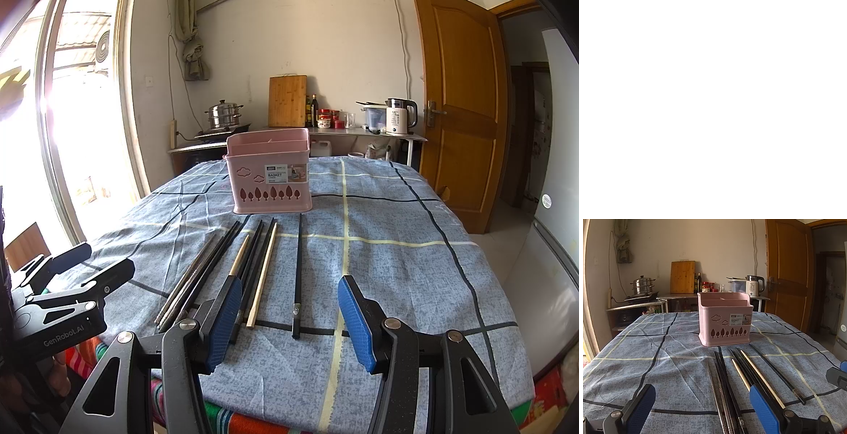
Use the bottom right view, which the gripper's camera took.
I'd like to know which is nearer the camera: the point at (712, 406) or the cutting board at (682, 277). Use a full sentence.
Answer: Comparing the point at (712, 406) and the cutting board at (682, 277), the smaller distance from the camera belongs to the point at (712, 406).
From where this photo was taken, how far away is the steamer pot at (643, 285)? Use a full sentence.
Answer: From the look of it, the steamer pot at (643, 285) is 1365 mm from the camera.
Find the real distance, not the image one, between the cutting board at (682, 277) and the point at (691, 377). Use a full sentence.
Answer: Measured in 3D, the distance from the cutting board at (682, 277) to the point at (691, 377) is 1618 mm.
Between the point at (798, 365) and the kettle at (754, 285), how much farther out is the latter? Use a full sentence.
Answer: The depth offset of the kettle at (754, 285) relative to the point at (798, 365) is 1088 mm.
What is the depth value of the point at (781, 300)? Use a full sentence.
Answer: In camera coordinates, the point at (781, 300) has a depth of 1564 mm.
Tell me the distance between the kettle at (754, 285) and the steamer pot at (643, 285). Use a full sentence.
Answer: As the crow flies, the kettle at (754, 285) to the steamer pot at (643, 285) is 1206 mm.
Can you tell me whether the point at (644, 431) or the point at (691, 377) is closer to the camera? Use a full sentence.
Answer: Of the point at (644, 431) and the point at (691, 377), the camera is closer to the point at (644, 431).
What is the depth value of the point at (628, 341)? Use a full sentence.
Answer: The distance between the camera and the point at (628, 341) comes out to 389 mm.
